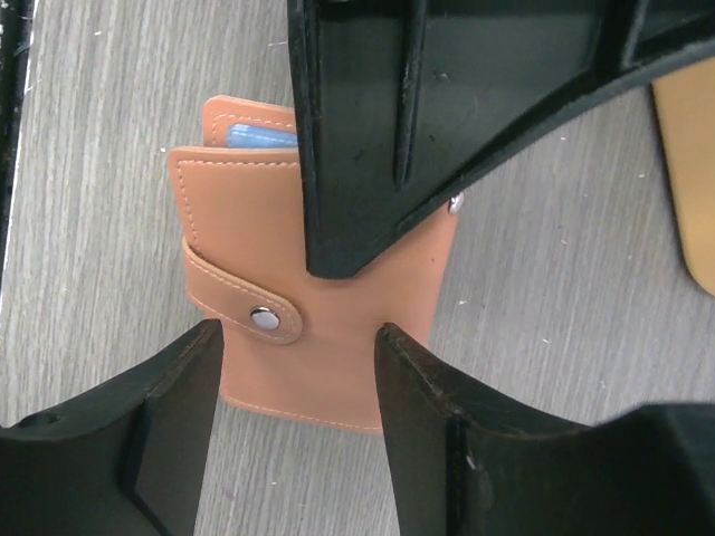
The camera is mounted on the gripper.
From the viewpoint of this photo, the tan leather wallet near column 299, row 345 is 15.9 cm away.
